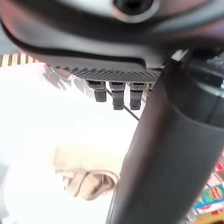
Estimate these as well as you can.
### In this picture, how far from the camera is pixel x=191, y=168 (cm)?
6.3

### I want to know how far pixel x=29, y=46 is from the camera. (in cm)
6.8

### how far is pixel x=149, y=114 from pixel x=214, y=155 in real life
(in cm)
3.5

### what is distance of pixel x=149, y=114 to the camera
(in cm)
6.7

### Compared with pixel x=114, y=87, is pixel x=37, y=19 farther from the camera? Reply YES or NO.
NO.

